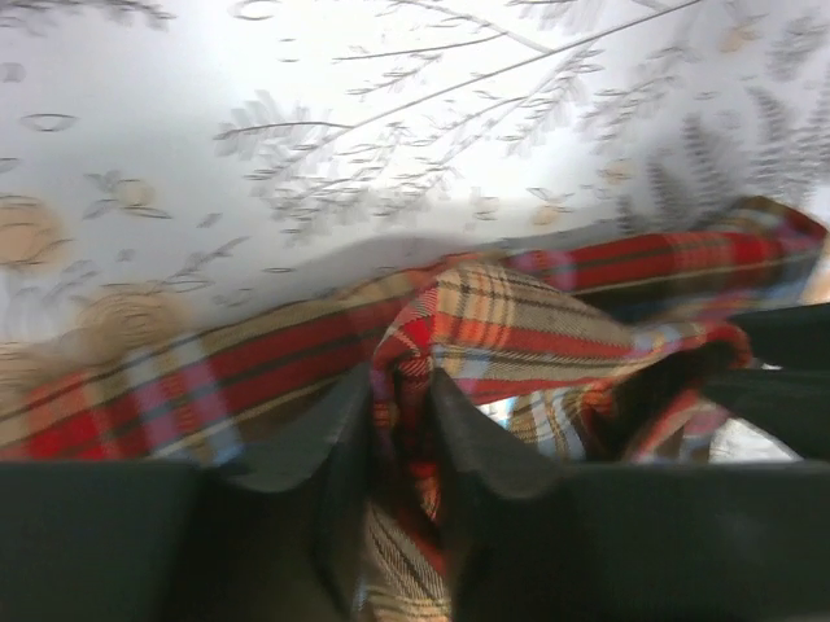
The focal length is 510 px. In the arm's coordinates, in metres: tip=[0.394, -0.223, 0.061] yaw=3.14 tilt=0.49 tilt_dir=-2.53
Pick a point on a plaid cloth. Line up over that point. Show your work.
Plaid cloth: at (551, 329)
Where the gripper would land: (383, 350)
Error right in the image ≈ 0.046 m
Error up in the image ≈ 0.009 m
Image right, in the arm's axes = (cos(yaw), sin(yaw)) = (cos(3.14), sin(3.14)) = (-1.000, 0.002)
Image up, in the arm's axes = (-sin(yaw), cos(yaw)) = (-0.002, -1.000)
Move = error right · image right + error up · image up = 0.046 · (-1.000, 0.002) + 0.009 · (-0.002, -1.000) = (-0.046, -0.009) m
New position = tip + move = (0.394, -0.223) + (-0.046, -0.009) = (0.348, -0.232) m
Length of the move = √((-0.046)² + (-0.009)²) = 0.047 m
Lined up already (within 0.02 m)? 0.047 ≥ 0.02, so no
